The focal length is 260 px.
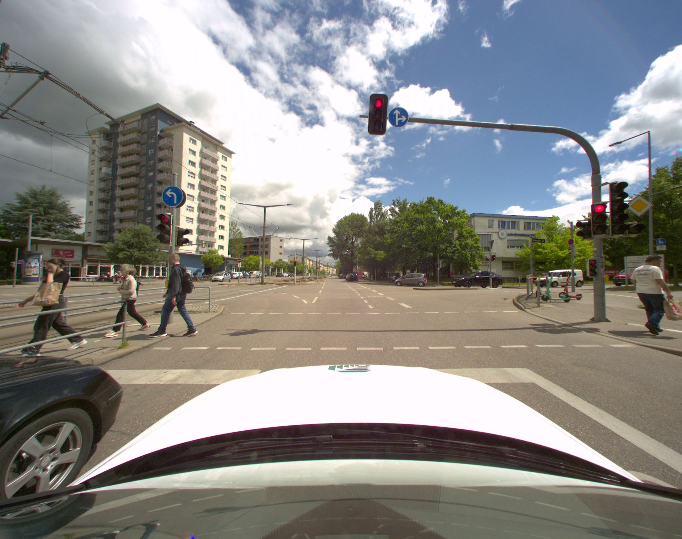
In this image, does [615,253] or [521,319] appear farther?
[615,253]

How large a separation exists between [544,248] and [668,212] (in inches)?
783

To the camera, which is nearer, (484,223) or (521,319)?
(521,319)

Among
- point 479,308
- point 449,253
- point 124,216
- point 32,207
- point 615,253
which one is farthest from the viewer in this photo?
point 124,216

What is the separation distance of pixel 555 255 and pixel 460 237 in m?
13.5

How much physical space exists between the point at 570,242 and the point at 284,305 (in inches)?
1717

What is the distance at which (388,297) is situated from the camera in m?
14.7

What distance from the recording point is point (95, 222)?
6759cm

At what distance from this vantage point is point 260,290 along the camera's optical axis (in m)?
22.5

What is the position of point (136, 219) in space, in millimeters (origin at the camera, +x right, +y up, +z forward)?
(-51488, 11740, 62870)

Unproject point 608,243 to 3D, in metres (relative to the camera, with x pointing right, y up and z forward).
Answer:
(41.78, 3.84, 40.59)

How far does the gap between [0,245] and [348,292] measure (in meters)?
53.9

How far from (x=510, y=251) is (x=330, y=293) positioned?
35.1 meters

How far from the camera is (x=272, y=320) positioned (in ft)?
25.6

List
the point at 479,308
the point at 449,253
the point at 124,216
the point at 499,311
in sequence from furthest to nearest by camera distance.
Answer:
the point at 124,216
the point at 449,253
the point at 479,308
the point at 499,311

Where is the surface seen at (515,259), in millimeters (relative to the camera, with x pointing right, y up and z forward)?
(27588, 1286, 41519)

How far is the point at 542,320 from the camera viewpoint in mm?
7335

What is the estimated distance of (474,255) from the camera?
33372 mm

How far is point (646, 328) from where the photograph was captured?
5490 millimetres

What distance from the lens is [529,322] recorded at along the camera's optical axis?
707 centimetres

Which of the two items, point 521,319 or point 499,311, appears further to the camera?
point 499,311

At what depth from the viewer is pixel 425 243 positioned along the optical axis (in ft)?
111

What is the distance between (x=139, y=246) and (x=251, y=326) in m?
45.5
